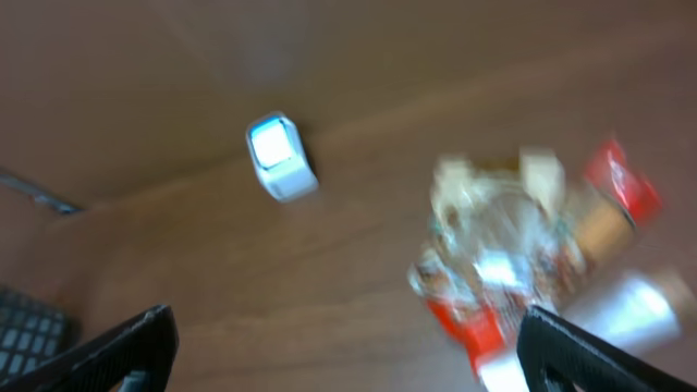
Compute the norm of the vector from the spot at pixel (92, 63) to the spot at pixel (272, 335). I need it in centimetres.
I'd say 57.1 cm.

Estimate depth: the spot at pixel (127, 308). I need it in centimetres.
Estimated at 67.4 cm.

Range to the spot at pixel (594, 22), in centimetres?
The depth is 55.5 cm.

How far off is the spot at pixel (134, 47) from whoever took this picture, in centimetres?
Around 59.9 cm.

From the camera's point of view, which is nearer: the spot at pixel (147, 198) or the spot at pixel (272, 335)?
Pretty sure it's the spot at pixel (272, 335).

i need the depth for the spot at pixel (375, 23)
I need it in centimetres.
Depth: 56.3 cm.

